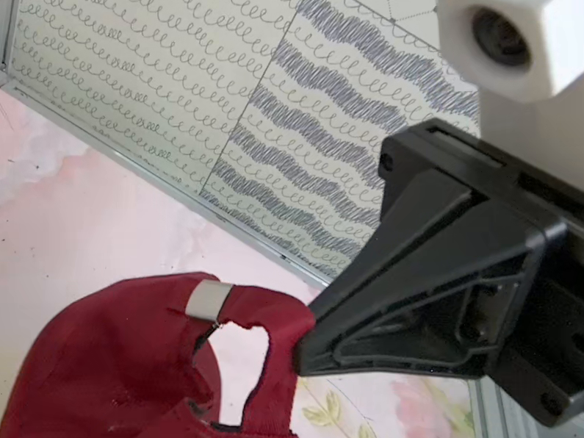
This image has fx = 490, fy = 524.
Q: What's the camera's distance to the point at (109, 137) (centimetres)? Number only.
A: 68.0
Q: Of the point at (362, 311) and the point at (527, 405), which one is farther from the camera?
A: point at (527, 405)
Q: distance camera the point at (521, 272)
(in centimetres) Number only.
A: 17.6
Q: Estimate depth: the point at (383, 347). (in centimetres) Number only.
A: 19.0
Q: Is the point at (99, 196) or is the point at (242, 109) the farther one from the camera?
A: point at (242, 109)
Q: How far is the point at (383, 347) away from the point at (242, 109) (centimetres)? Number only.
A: 48.0
